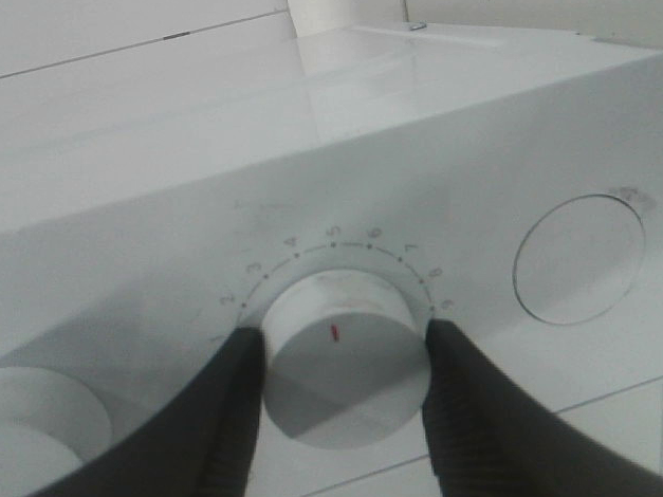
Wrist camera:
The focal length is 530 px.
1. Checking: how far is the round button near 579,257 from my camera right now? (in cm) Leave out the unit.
12.5
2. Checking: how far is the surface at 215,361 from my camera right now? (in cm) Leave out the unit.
9.8
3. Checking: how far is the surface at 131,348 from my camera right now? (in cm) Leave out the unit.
11.8
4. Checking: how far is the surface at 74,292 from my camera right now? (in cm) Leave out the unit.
11.1
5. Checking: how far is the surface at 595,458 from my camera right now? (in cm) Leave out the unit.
7.4
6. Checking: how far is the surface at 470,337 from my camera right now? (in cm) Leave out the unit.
13.0
